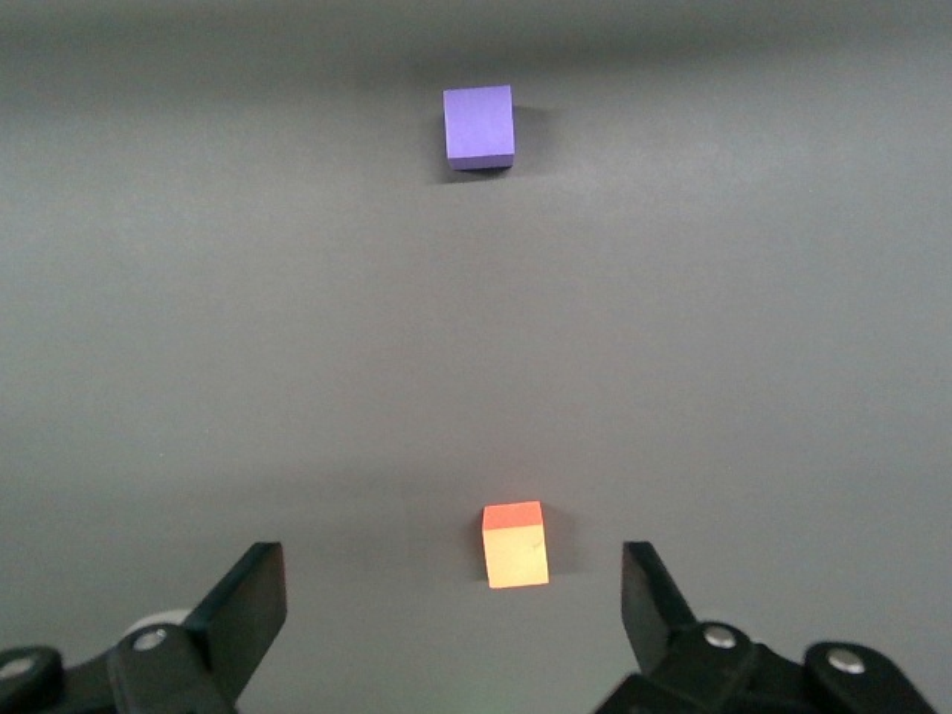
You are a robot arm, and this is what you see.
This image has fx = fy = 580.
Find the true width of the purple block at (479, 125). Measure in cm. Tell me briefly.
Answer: The purple block at (479, 125) measures 6.3 cm across.
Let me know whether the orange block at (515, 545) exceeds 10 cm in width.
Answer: nope
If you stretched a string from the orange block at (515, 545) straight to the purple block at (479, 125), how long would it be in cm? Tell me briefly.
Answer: The orange block at (515, 545) and the purple block at (479, 125) are 40.1 cm apart.
